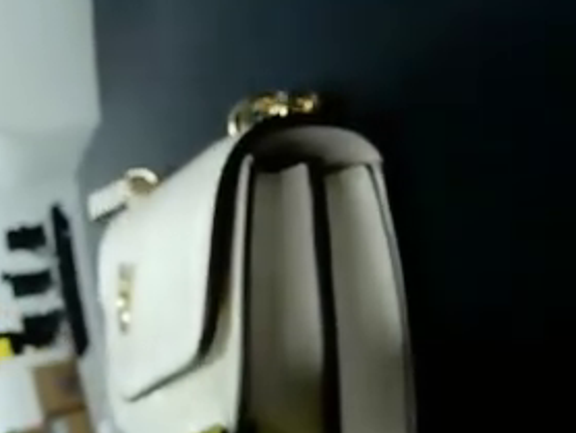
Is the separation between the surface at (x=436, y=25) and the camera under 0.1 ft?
no
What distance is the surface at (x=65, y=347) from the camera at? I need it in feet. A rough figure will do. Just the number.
8
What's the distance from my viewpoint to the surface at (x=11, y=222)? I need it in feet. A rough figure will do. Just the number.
6
